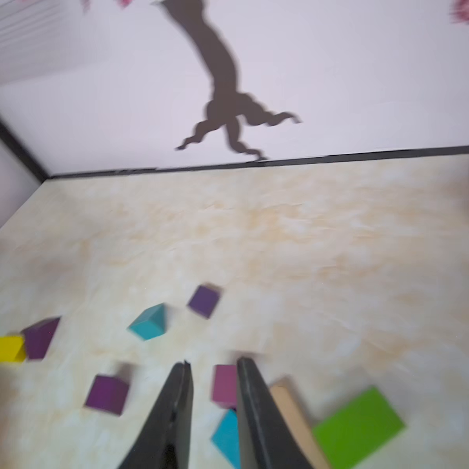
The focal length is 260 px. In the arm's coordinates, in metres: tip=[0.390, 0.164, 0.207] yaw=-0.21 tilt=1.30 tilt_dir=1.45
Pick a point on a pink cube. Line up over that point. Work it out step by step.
Pink cube: pixel (225, 384)
Going straight down, the gripper lands at: (283, 464)
Offset right in the image ≈ -0.039 m
Offset up in the image ≈ 0.050 m
Image right, in the arm's axes = (cos(yaw), sin(yaw)) = (cos(-0.21), sin(-0.21)) = (0.978, -0.208)
Image up, in the arm's axes = (-sin(yaw), cos(yaw)) = (0.208, 0.978)
Move = offset right * image right + offset up * image up = -0.039 * (0.978, -0.208) + 0.050 * (0.208, 0.978) = (-0.028, 0.057) m
New position = tip + move = (0.390, 0.164) + (-0.028, 0.057) = (0.362, 0.221) m
Distance to move = sqrt((-0.028)^2 + 0.057^2) = 0.064 m
Lined up before the move (within 0.02 m)? 0.064 >= 0.02, so no
